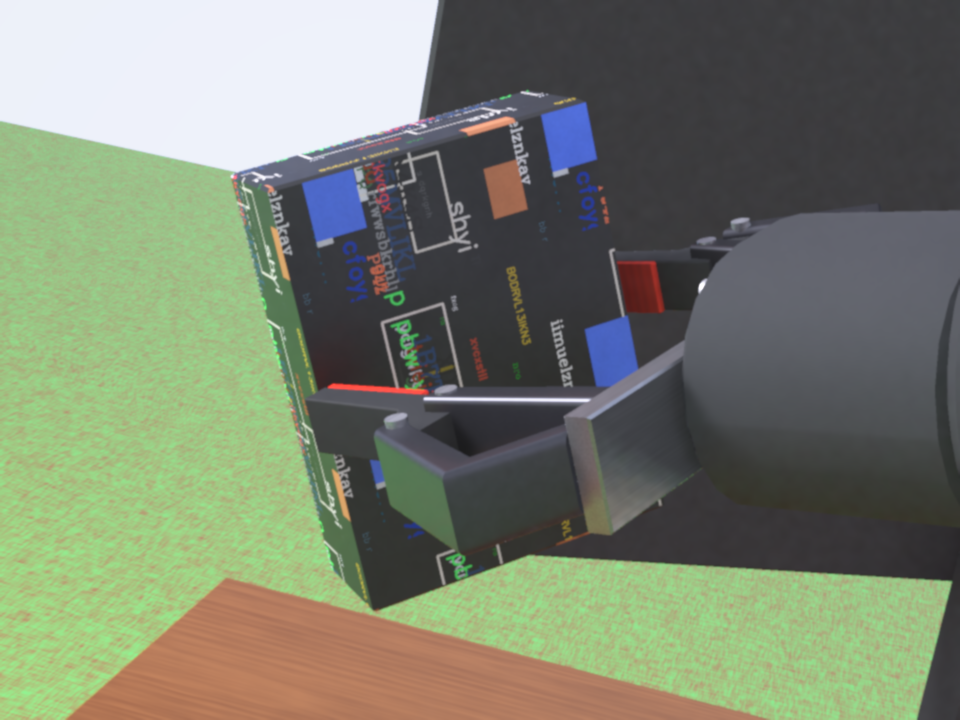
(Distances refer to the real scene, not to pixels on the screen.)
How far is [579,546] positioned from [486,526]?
35.5cm

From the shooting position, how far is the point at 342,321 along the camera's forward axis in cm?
39.9

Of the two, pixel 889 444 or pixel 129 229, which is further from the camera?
pixel 129 229

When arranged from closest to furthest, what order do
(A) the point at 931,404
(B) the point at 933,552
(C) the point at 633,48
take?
(A) the point at 931,404, (C) the point at 633,48, (B) the point at 933,552

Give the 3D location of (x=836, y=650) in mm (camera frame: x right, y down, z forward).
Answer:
(514, 419, 2654)

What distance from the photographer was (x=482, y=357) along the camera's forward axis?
0.41m

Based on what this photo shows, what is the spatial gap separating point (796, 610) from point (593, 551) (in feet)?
7.11

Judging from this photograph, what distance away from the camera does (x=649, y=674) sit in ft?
8.05

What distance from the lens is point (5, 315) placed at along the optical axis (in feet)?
11.78

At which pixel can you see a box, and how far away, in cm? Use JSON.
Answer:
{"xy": [435, 298], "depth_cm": 40.6}

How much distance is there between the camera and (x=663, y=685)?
242.8 cm

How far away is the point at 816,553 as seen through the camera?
70.7cm

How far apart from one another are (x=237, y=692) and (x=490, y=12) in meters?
0.36

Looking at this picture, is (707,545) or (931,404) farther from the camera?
(707,545)

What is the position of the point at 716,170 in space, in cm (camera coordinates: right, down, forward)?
(8.3, -6.7, 64.9)

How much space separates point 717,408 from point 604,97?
1.006ft

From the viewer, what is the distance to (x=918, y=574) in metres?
0.72

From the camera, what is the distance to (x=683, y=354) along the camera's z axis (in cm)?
34.6
